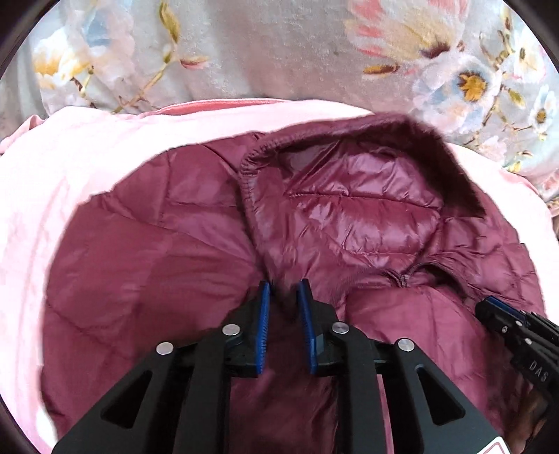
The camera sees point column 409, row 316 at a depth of 10.6 cm.
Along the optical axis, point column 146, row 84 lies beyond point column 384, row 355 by 16.0 cm.
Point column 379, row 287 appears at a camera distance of 13.2 cm.
